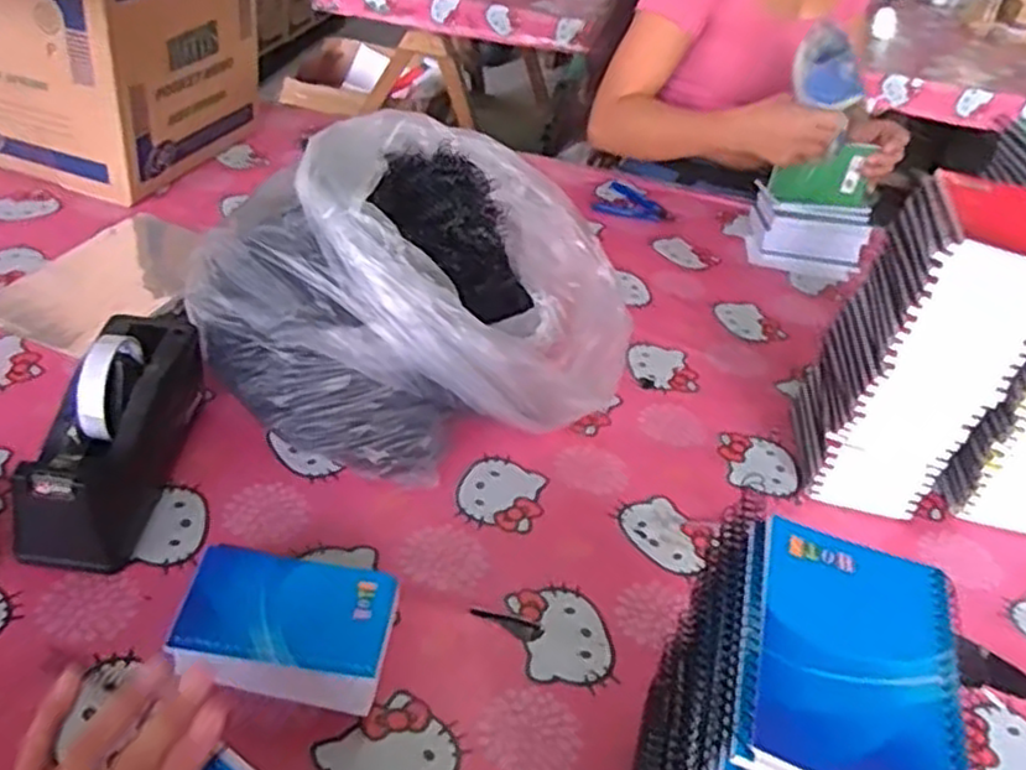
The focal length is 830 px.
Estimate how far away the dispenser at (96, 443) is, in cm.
64.5
